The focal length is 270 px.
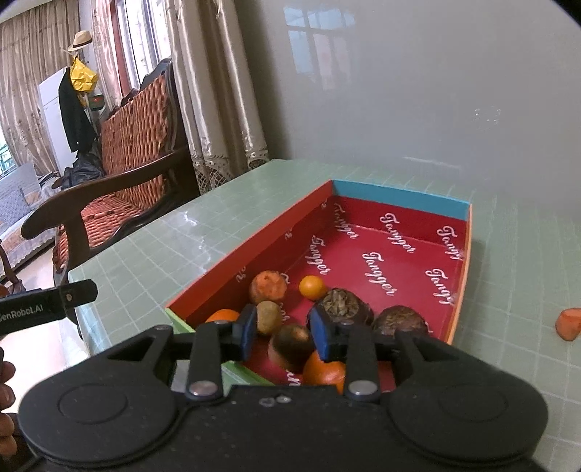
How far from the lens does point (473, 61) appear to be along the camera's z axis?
0.269 m

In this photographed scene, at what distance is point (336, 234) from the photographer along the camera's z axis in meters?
0.310

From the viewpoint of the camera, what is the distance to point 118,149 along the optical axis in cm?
122.2

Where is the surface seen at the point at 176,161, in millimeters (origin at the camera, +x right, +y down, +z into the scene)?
(-311, -248, 708)

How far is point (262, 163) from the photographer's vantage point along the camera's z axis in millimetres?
674

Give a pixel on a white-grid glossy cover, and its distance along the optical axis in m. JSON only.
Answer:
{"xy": [153, 250], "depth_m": 0.356}

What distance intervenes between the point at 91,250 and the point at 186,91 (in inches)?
19.78

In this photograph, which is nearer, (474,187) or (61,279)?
(474,187)

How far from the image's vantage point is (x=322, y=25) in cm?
41.1

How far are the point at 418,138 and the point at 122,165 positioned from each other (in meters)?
1.322

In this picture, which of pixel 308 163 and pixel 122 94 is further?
pixel 122 94

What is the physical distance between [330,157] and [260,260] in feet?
1.427

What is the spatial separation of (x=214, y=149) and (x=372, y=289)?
556 millimetres

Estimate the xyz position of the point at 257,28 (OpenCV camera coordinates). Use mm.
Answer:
(-69, -553, 513)

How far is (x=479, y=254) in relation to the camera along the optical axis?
0.776 feet

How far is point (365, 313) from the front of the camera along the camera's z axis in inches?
7.18

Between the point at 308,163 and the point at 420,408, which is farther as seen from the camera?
the point at 308,163

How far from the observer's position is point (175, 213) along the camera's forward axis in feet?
1.489
